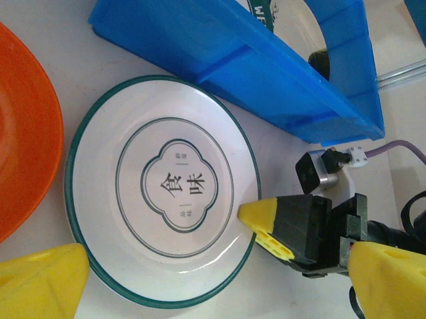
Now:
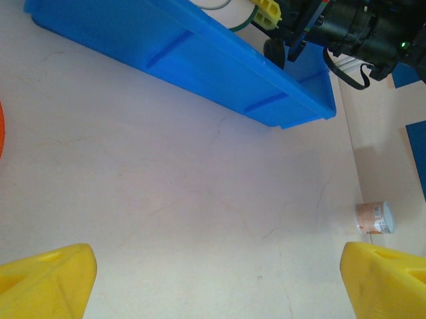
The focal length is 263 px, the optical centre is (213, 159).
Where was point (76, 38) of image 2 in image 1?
[131, 49]
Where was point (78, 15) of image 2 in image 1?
[137, 27]
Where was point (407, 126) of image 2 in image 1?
out of view
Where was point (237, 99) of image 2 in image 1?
[282, 114]
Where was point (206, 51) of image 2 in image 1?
[261, 66]
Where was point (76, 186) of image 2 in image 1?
[122, 198]
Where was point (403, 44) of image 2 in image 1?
moved
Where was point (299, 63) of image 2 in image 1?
[345, 79]
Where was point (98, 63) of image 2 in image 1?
[149, 73]
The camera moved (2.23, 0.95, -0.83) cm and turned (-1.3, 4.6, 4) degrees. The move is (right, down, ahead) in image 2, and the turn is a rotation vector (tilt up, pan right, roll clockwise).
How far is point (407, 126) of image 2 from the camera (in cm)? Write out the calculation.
Match in image 1: out of view, so can't triangulate
Depth by eye ≈ 69.5 cm
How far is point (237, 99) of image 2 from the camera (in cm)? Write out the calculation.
Match in image 1: (282, 114)
Lens distortion: small
With the camera's turn undone = (282, 114) rotated by (1.3, -4.6, -4) degrees = (257, 105)
Disparity in x = 257 - 237 = 20 px
Pixels from centre = 257 - 213 = 44 px
Depth = (focal length * move right - pixels from centre * move ahead) / disparity = (263 * 2.23 - 44 * (-0.83)) / 20 = (586.49 - (-36.52)) / 20 = 623.01 / 20 = 31.2 cm
